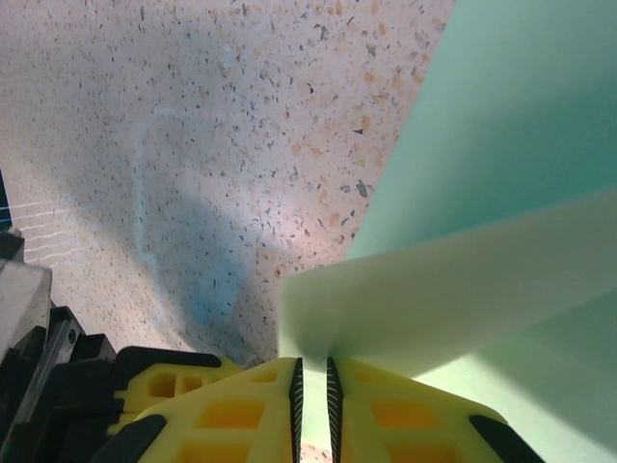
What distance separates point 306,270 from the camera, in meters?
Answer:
0.132 meters
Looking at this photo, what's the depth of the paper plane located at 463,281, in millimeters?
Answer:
92 millimeters
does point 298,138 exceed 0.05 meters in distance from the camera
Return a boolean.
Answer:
true
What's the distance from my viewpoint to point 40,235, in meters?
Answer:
0.405 meters
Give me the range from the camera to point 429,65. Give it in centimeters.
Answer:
8.8 centimeters
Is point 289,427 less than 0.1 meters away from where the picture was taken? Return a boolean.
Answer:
true
